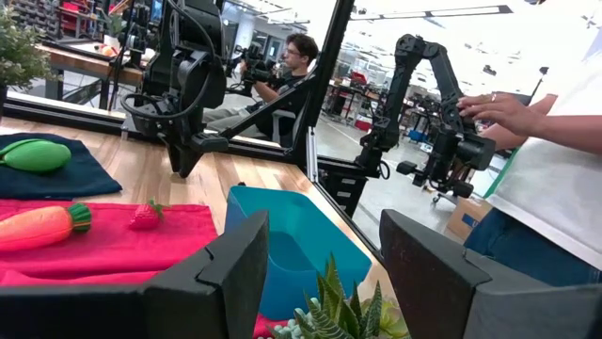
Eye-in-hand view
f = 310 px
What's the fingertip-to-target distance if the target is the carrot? 33.7 centimeters.
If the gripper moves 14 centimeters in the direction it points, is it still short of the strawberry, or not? Yes.
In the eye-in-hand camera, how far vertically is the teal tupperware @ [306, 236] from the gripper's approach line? 19.3 centimeters down.
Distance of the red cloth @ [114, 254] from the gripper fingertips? 31.3 centimeters.
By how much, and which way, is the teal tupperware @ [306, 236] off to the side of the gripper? 0.6 centimeters left.
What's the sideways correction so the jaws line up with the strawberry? 21.0 centimeters left.
